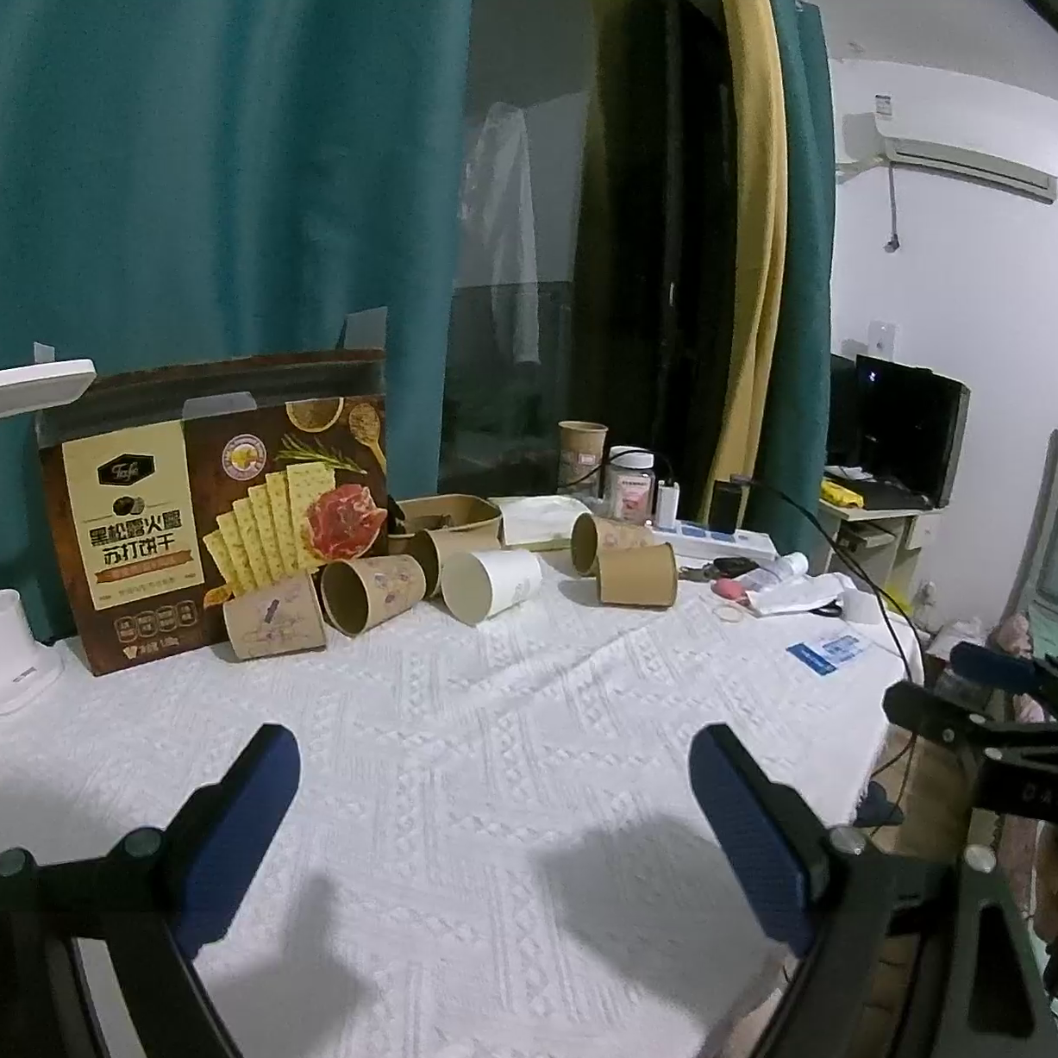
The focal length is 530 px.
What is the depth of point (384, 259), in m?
0.50
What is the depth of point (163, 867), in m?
0.06
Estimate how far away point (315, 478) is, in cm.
47.0
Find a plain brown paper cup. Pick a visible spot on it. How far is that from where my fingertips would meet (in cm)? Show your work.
Where the fingertips would meet: at (491, 720), depth ≈ 13.1 cm
Plain brown paper cup: at (361, 591), depth ≈ 49.5 cm
Ahead = object depth - fingertip depth = 49.5 - 13.1 = 36.4 cm
Right of the fingertips ≈ -12.4 cm
Down from the fingertips ≈ -2.5 cm
Straight-line distance = √(ahead² + right² + down²) = √(36.4² + (-12.4)² + (-2.5)²) = 38.5 cm
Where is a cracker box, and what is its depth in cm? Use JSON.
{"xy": [194, 487], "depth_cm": 39.8}
